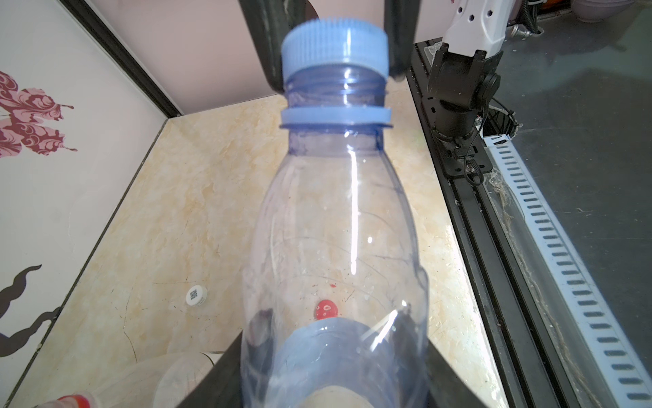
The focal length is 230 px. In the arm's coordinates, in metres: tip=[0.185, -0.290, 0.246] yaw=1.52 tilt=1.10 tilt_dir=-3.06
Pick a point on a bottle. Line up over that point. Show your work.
Bottle: at (336, 279)
Going straight down, the gripper lands at: (328, 324)
Gap right in the image ≈ 0.014 m
Gap up in the image ≈ 0.004 m
Image right, in the arm's axes = (cos(yaw), sin(yaw)) = (cos(1.52), sin(1.52)) = (0.051, 0.999)
Image up, in the arm's axes = (-sin(yaw), cos(yaw)) = (-0.999, 0.051)
Move = gap right × image right + gap up × image up = 0.014 × (0.051, 0.999) + 0.004 × (-0.999, 0.051) = (-0.003, 0.014) m
Target = tip + move = (0.185, -0.290) + (-0.003, 0.014) = (0.182, -0.276) m
Distance to move = √((-0.003)² + 0.014²) = 0.014 m
Lined up to begin with (within 0.02 m)? 0.014 < 0.02, so yes
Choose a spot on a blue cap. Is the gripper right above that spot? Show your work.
Blue cap: at (347, 40)
Going straight down, the gripper lands at: (328, 324)
Gap right in the image ≈ 0.026 m
Gap up in the image ≈ 0.047 m
Image right, in the arm's axes = (cos(yaw), sin(yaw)) = (cos(1.52), sin(1.52)) = (0.051, 0.999)
Image up, in the arm's axes = (-sin(yaw), cos(yaw)) = (-0.999, 0.051)
Move = gap right × image right + gap up × image up = 0.026 × (0.051, 0.999) + 0.047 × (-0.999, 0.051) = (-0.046, 0.028) m
Target = tip + move = (0.185, -0.290) + (-0.046, 0.028) = (0.139, -0.262) m
Distance to move = √((-0.046)² + 0.028²) = 0.054 m
Lined up (within 0.02 m)? 0.054 ≥ 0.02, so no
